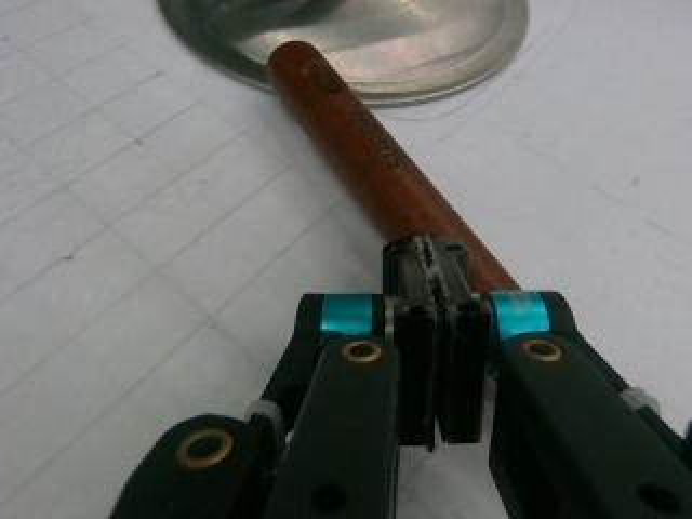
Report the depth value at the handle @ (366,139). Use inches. Somewhere near 4.4 inches.
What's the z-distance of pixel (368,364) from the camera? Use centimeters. Its depth is about 6.4 centimeters.
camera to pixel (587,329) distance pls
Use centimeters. Somewhere near 11.7 centimeters.
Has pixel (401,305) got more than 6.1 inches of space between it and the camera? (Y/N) N.
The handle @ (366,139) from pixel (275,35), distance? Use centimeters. Around 7.7 centimeters.
